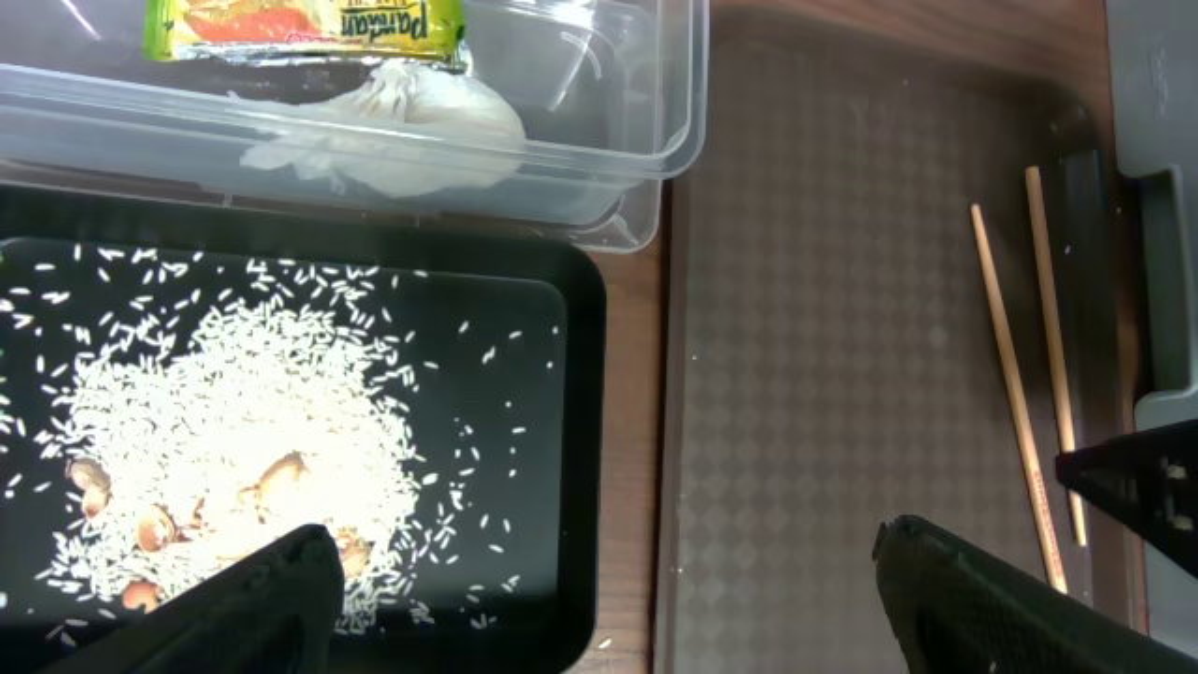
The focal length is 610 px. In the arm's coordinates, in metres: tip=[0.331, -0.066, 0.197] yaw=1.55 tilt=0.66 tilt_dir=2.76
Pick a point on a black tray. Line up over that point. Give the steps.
Black tray: pixel (510, 283)
Where the gripper would land: (485, 470)
Error right in the image ≈ 0.008 m
Error up in the image ≈ 0.092 m
Image right, in the arm's axes = (cos(yaw), sin(yaw)) = (cos(1.55), sin(1.55)) = (0.021, 1.000)
Image up, in the arm's axes = (-sin(yaw), cos(yaw)) = (-1.000, 0.021)
Move = error right × image right + error up × image up = 0.008 × (0.021, 1.000) + 0.092 × (-1.000, 0.021) = (-0.092, 0.010) m
Target = tip + move = (0.331, -0.066) + (-0.092, 0.010) = (0.239, -0.056) m
Distance to move = √((-0.092)² + 0.010²) = 0.093 m
Lined up to begin with (within 0.02 m)? 0.093 ≥ 0.02, so no
